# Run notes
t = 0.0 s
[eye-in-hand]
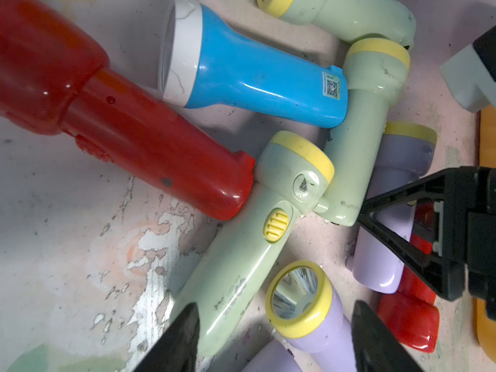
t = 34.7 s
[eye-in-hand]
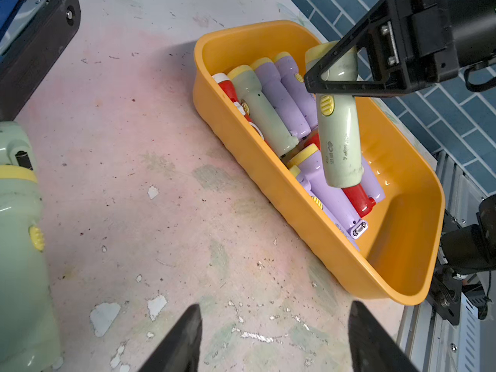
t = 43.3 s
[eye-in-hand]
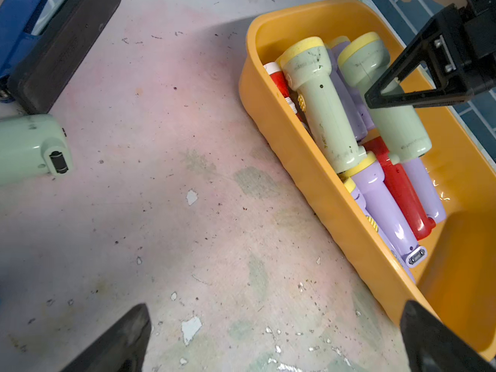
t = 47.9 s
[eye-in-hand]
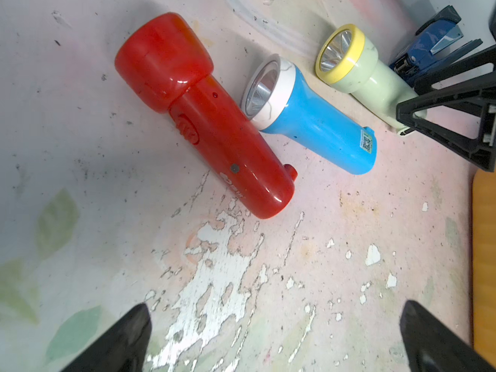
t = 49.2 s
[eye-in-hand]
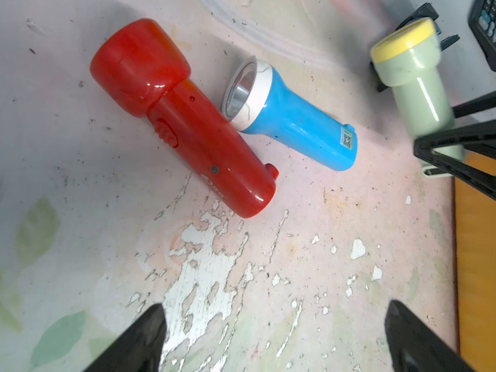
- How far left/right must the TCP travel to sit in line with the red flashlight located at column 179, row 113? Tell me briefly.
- Approximately 5.4 centimetres to the left.
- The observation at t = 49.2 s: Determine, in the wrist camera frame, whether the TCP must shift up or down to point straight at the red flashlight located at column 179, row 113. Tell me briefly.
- Up, in the camera frame.
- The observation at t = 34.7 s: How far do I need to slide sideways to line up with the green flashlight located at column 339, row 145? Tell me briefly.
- Maybe 5.6 centimetres to the right.
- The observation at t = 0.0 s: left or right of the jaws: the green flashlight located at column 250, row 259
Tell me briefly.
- Looks like left.
